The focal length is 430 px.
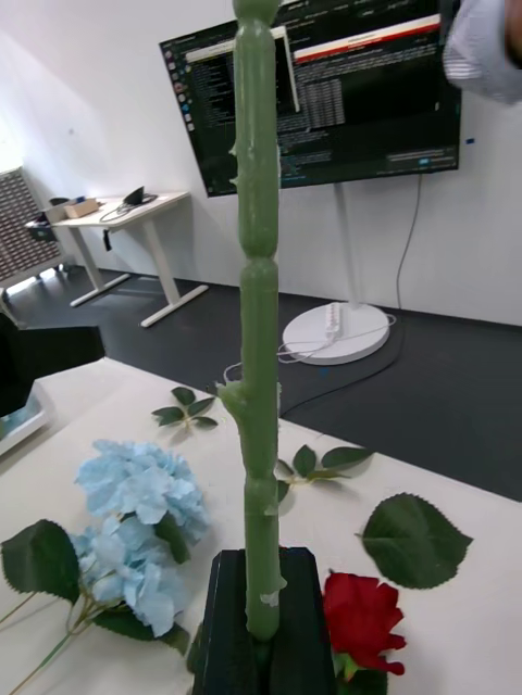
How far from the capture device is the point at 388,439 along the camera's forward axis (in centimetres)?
155.3

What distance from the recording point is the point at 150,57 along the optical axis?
2.207 m

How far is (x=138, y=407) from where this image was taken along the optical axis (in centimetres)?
77.6

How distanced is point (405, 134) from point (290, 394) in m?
1.130

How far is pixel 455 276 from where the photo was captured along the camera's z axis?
194.6cm

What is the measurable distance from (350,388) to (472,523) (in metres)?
1.402

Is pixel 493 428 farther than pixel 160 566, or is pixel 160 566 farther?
pixel 493 428

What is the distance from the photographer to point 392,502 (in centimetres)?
44.2

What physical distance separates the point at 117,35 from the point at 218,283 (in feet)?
5.022

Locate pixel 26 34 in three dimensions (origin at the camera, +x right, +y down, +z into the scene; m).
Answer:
(-1.444, -1.991, 2.670)

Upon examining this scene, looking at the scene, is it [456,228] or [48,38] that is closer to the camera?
[456,228]

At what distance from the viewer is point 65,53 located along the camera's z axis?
256.2 centimetres

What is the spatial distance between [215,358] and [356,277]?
0.864 metres

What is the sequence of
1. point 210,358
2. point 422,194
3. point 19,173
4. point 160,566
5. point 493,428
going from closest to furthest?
point 160,566 → point 493,428 → point 422,194 → point 210,358 → point 19,173

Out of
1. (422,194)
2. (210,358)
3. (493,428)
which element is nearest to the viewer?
(493,428)

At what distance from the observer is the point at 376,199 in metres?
1.945

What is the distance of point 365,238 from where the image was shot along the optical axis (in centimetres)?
210.1

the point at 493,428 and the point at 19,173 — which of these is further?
the point at 19,173

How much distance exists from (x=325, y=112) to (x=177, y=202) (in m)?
1.373

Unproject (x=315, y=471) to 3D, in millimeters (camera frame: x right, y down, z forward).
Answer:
(77, 156, 543)

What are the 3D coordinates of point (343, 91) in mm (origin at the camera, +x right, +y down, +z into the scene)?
(324, -953, 1567)

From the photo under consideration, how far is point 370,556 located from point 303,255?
211.7 cm

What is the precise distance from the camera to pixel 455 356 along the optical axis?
1848 mm
